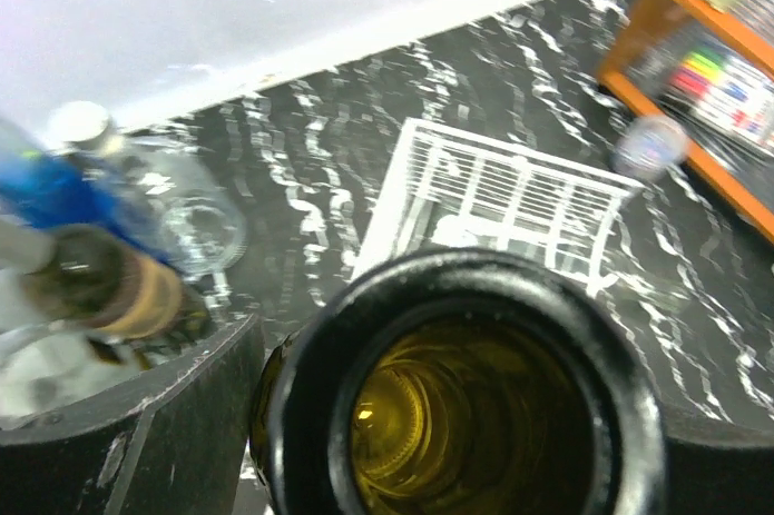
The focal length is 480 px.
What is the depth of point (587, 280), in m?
0.519
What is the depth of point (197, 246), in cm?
49.6
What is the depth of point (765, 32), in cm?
42.5
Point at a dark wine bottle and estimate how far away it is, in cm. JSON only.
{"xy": [94, 284], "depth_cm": 33.9}
